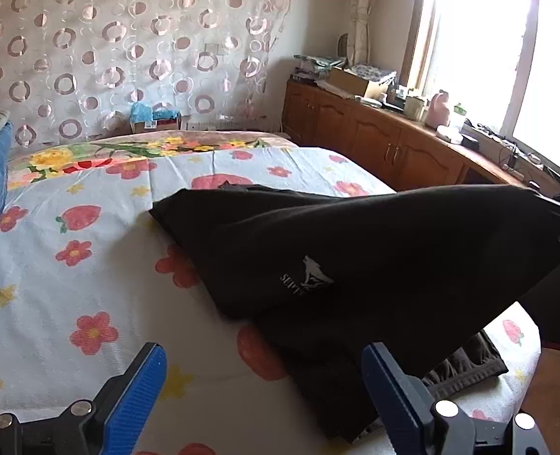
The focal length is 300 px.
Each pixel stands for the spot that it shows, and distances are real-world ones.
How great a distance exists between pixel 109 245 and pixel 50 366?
121mm

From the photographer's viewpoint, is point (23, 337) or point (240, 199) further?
point (240, 199)

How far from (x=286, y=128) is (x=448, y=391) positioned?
223.4cm

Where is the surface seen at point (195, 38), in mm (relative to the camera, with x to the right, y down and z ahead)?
(-514, -1249, 1623)

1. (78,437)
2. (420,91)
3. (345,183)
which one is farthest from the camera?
(420,91)

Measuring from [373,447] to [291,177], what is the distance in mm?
326

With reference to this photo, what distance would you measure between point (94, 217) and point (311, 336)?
0.771 feet

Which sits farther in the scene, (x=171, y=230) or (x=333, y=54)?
(x=333, y=54)

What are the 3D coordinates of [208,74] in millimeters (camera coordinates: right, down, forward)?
(-452, -1042, 1802)

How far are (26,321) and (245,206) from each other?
19.0 cm

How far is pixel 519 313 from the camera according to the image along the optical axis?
0.256 meters

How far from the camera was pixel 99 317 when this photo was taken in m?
0.170

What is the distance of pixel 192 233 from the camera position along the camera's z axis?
0.234 metres

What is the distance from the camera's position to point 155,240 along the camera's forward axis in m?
0.248

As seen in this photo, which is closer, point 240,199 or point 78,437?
point 78,437

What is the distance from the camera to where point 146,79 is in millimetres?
1643

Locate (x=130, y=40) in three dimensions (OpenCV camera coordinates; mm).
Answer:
(-881, -1205, 1438)

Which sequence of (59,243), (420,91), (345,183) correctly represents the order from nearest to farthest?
(59,243)
(345,183)
(420,91)

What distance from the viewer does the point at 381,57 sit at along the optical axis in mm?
1776

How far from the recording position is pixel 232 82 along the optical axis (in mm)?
1896

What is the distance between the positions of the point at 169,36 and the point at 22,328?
6.486ft

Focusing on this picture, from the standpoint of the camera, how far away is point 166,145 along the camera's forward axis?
1.177 m

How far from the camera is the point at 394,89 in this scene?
1.673 meters
